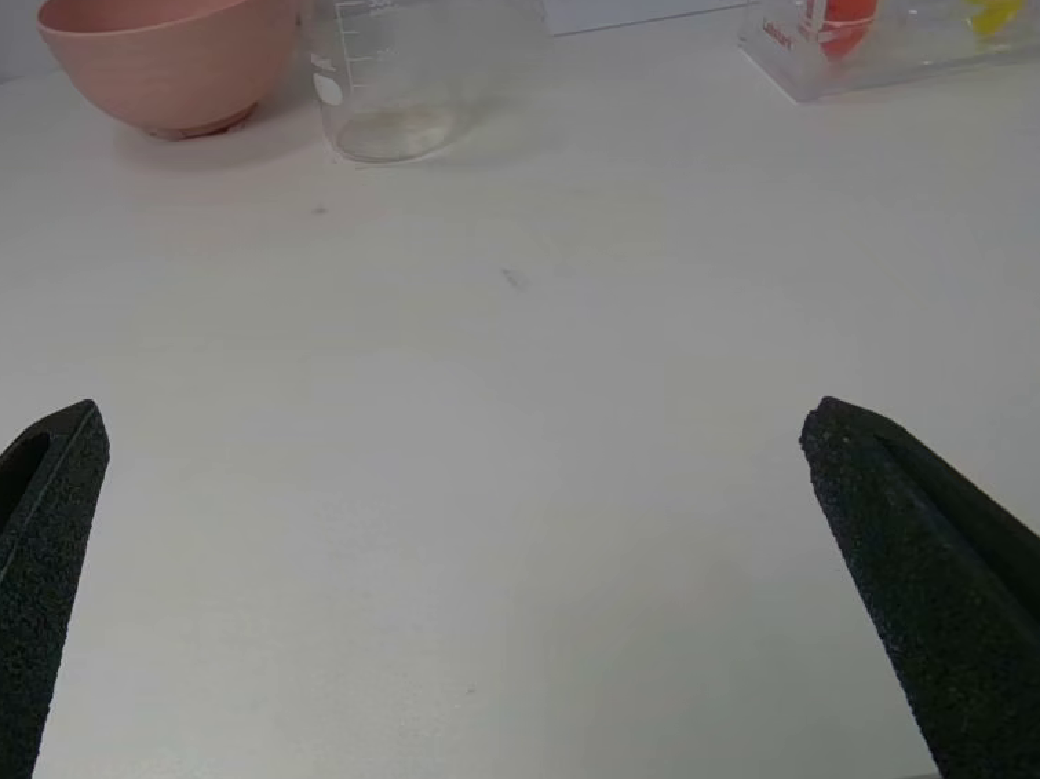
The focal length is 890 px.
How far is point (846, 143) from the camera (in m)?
0.397
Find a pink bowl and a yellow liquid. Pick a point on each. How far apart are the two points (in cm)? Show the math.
Pink bowl: pixel (170, 36), depth ≈ 44.5 cm
Yellow liquid: pixel (996, 11), depth ≈ 41.4 cm
Gap in the image plane ≈ 39.7 cm
Depth gap = 44.5 - 41.4 = 3.1 cm
Total distance = sqrt(gap in the image plane^2 + depth gap^2) = sqrt(39.7^2 + 3.1^2) = 39.8 cm
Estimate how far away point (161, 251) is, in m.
0.424
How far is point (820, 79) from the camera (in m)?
0.426
